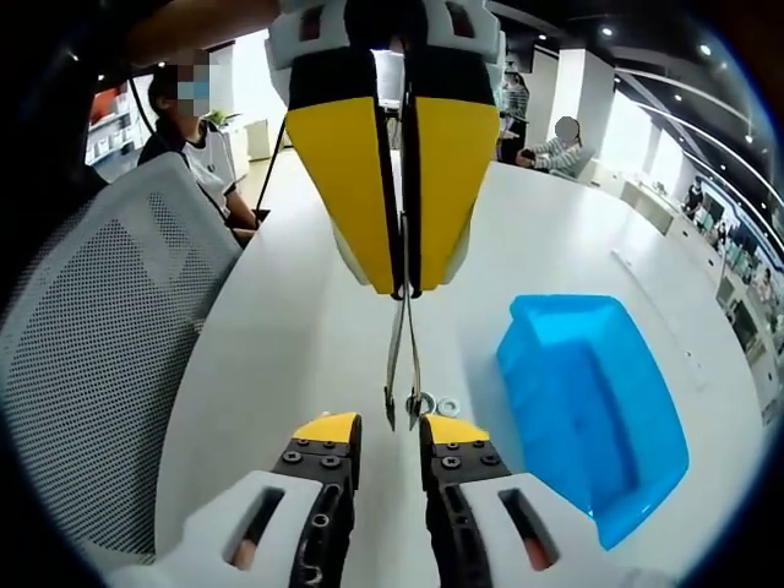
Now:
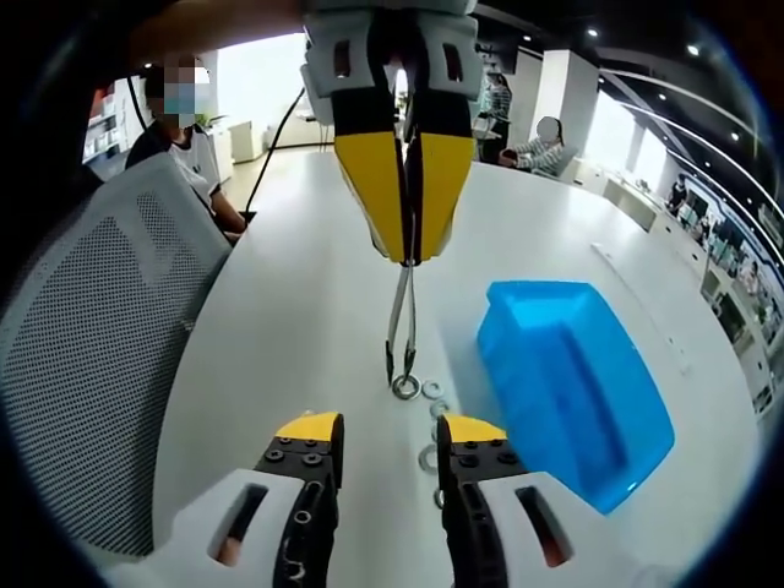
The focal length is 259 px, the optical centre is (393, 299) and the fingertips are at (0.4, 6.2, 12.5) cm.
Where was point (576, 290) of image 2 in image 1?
[599, 304]
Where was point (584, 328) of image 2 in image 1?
[606, 345]
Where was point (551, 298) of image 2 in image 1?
[574, 312]
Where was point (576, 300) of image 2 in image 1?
[599, 314]
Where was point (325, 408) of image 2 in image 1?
[342, 410]
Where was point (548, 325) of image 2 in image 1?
[569, 341]
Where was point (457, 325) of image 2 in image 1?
[478, 342]
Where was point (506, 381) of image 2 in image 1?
[525, 400]
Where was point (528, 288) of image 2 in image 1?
[552, 302]
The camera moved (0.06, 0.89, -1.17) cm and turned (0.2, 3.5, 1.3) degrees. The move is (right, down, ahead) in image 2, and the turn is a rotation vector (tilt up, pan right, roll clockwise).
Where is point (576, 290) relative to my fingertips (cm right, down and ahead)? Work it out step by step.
Match in image 1: (599, 304)
Lens distortion: too large to triangulate
Estimated depth ≈ 18.7 cm
Right of the camera ≈ 16.1 cm
Down from the camera ≈ -0.7 cm
From the fingertips = (right, down, depth) - fingertips = (16.1, -0.7, 18.7) - (0.4, 6.2, 12.5) = (15.7, -6.9, 6.2) cm
Between the fingers? no
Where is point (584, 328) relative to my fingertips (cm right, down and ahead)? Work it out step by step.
Match in image 1: (606, 345)
Lens distortion: too large to triangulate
Estimated depth ≈ 19.1 cm
Right of the camera ≈ 17.7 cm
Down from the camera ≈ 2.7 cm
From the fingertips = (right, down, depth) - fingertips = (17.7, 2.7, 19.1) - (0.4, 6.2, 12.5) = (17.3, -3.5, 6.6) cm
Between the fingers? no
